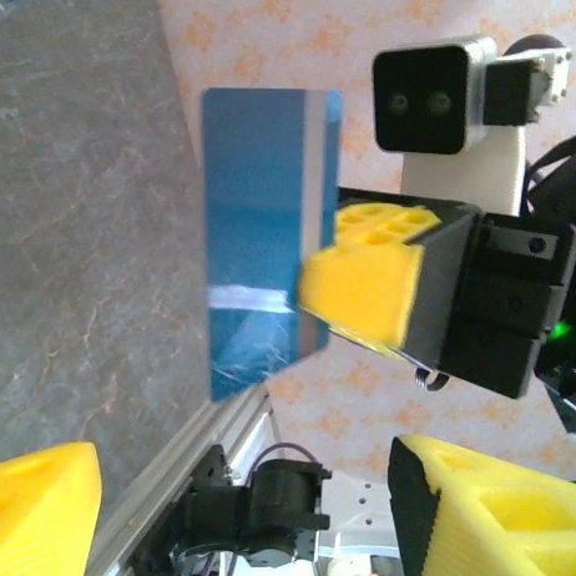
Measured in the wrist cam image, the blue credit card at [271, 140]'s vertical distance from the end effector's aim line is 1.9 inches up.
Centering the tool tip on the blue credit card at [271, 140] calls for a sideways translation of 0.2 inches to the right.
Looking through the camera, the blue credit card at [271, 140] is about 5.2 inches away.
